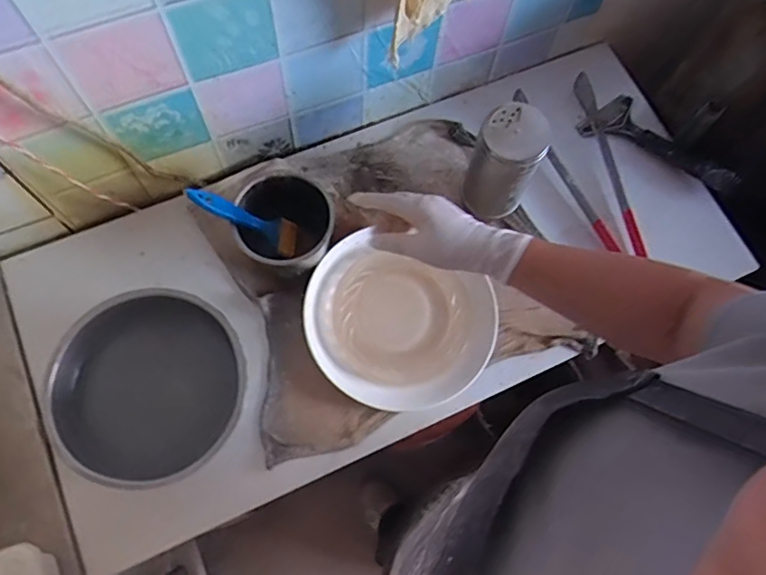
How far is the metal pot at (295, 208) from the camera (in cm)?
66.5
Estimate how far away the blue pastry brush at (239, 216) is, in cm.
63.3
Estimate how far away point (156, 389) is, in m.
0.57
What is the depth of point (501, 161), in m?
0.62
